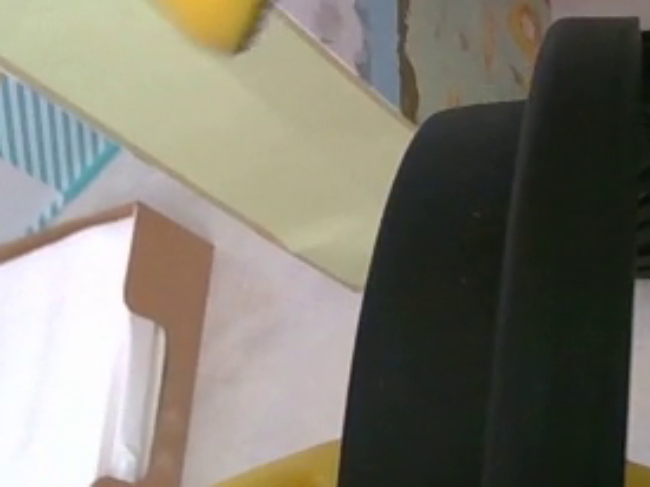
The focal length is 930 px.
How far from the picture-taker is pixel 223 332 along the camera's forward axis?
0.515 m

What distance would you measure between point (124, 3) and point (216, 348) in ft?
0.826

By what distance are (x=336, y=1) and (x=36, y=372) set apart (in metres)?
0.289

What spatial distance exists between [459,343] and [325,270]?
1.238 feet

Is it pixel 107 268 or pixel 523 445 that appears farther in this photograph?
pixel 107 268

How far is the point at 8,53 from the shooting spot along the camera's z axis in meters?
0.316

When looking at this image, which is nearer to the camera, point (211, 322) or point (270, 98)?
point (270, 98)

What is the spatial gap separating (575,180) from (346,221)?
0.342 m

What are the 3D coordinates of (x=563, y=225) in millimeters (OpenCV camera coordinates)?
(16, -1, 60)

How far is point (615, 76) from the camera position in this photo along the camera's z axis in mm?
68

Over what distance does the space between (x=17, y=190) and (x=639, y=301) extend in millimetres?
459

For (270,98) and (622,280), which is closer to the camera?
(622,280)

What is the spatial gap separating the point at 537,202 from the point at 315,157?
301 millimetres

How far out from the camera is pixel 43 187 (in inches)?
26.89

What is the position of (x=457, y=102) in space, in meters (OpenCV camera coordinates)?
(0.052, -0.055, 0.360)

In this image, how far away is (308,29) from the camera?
29.0cm

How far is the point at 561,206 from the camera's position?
0.061 m

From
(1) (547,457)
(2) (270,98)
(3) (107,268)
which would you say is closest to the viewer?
(1) (547,457)

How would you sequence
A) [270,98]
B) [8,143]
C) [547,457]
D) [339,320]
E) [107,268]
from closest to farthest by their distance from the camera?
[547,457], [270,98], [339,320], [107,268], [8,143]

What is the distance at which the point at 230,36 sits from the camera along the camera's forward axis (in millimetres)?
65

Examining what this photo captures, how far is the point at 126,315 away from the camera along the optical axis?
484 millimetres

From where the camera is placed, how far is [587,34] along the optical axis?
0.073 meters

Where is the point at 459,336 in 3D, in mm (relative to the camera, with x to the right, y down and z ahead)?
(10, 7, 68)
